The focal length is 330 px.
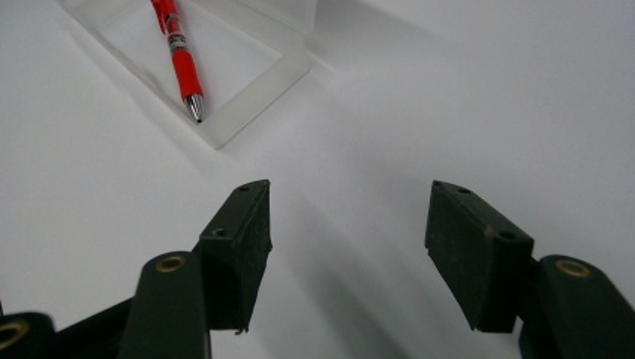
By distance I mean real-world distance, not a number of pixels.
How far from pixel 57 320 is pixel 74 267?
2.3 cm

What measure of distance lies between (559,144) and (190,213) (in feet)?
0.54

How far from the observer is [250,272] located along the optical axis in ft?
0.25

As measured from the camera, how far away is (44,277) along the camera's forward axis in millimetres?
150

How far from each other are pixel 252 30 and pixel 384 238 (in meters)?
0.15

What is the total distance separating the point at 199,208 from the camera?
0.498 ft

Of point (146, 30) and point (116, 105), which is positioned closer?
point (116, 105)

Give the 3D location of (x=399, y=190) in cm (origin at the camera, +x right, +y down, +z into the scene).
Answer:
(3.5, 0.5, 13.8)

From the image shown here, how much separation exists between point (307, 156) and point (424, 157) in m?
0.05

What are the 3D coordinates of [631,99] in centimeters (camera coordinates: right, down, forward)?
(13.4, -3.4, 13.8)

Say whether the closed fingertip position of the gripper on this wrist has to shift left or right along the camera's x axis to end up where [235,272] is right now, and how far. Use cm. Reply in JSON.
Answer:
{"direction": "left", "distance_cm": 2.6}

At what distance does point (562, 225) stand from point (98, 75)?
0.27 metres

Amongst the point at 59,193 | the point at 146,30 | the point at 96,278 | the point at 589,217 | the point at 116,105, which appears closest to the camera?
the point at 589,217

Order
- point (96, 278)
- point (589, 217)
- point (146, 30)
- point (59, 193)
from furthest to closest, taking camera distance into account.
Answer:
point (146, 30)
point (59, 193)
point (96, 278)
point (589, 217)

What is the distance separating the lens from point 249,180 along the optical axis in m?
0.15

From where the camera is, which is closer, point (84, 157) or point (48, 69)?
point (84, 157)

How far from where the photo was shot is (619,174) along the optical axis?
0.12 m

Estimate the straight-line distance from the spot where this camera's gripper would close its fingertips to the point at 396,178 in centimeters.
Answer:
3.9

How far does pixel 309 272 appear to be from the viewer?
12.9 centimetres

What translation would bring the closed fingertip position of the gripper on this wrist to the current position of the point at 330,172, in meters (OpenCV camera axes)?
(-0.003, -0.009, 0.035)

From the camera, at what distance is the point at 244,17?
213 mm

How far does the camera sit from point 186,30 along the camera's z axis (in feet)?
0.72

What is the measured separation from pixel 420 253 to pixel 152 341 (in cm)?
10.0

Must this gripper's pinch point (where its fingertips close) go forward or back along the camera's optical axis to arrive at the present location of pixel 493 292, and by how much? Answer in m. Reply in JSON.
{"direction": "back", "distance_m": 0.043}

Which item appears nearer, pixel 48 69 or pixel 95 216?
pixel 95 216

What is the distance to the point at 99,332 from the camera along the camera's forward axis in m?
0.06

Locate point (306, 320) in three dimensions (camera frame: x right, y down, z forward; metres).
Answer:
(-0.004, 0.053, 0.121)
